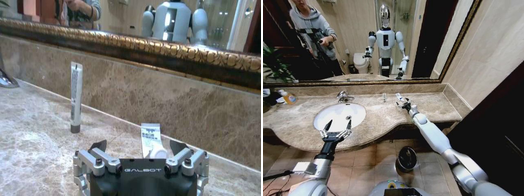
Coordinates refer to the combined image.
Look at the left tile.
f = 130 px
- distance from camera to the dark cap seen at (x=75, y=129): 296 mm
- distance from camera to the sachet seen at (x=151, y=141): 320 mm
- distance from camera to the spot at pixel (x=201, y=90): 305 mm
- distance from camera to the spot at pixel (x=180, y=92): 324 mm
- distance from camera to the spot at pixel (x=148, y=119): 362 mm
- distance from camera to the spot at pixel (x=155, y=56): 330 mm
